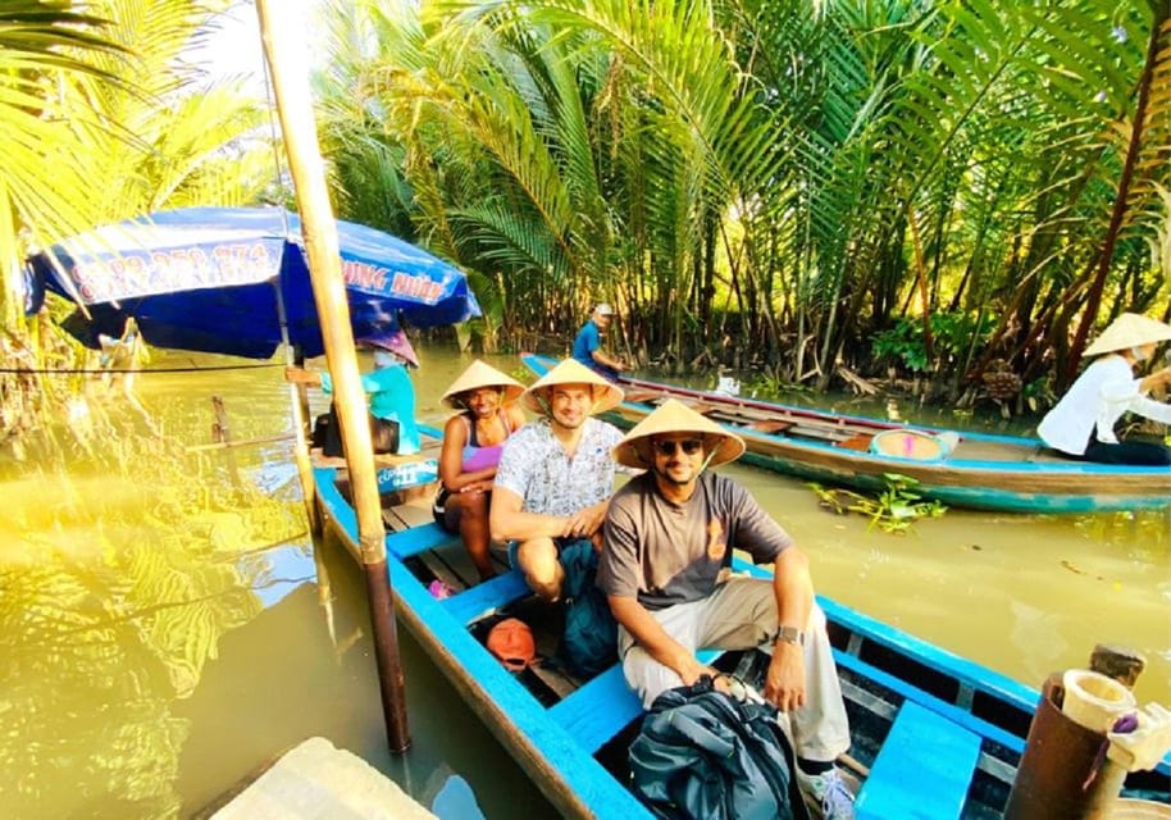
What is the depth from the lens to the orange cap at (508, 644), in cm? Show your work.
Edges: (512, 617), (513, 671)
Actual span across the line of sight ≈ 22.9 cm
Span in the image = √((513 - 512)² + (671 - 617)²) = 54 px
Focal length ≈ 550 px
Distance from the camera = focal length · actual span / span in the image = 550 · 22.9 / 54 = 233.2 cm
